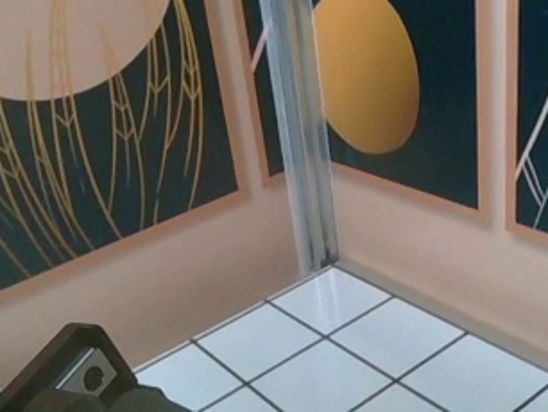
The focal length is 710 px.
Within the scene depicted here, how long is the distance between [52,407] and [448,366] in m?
0.562

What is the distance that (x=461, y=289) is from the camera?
0.742 m

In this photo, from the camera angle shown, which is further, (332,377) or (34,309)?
(34,309)

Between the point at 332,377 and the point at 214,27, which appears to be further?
the point at 214,27

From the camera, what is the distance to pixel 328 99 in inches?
31.89

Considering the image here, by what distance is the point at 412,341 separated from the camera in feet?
2.280

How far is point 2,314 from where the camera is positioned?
2.261 feet

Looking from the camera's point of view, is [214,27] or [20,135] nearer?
[20,135]

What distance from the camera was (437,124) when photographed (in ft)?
2.254

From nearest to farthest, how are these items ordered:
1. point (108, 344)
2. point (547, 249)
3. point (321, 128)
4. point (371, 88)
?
point (108, 344) → point (547, 249) → point (371, 88) → point (321, 128)

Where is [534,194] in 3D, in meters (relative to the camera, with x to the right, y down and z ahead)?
(0.226, -0.010, 0.623)

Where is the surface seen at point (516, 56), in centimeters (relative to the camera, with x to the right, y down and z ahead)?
(19.7, -12.1, 58.7)

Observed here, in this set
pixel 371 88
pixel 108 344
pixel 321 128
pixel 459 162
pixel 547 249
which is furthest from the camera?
pixel 321 128

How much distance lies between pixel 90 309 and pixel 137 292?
0.182ft

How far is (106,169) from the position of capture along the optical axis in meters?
0.720

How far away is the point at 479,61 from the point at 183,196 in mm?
339

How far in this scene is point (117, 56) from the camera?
2.285 feet

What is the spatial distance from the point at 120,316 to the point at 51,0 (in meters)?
0.334

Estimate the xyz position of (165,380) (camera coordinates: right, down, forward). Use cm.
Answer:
(-10.8, 17.4, 69.3)

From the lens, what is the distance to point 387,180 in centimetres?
77.6

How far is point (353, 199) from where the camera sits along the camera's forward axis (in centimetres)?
84.0

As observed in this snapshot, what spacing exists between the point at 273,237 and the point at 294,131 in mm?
133

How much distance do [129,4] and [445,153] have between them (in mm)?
337
